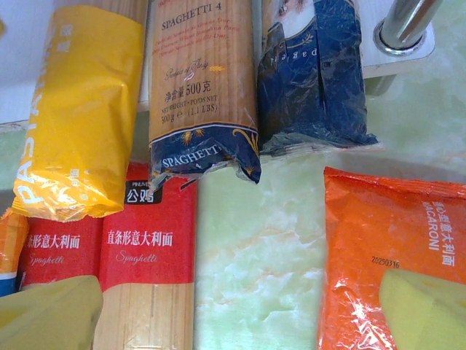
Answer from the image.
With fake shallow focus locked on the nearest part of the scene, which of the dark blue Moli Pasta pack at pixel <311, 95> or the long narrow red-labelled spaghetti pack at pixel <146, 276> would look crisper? the dark blue Moli Pasta pack
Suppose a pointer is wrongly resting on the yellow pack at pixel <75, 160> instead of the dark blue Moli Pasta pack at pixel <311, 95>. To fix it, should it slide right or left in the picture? right
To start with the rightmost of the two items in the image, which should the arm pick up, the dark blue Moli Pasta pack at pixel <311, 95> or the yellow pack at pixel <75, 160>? the dark blue Moli Pasta pack
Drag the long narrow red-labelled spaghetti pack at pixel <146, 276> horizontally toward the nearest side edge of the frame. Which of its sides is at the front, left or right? left
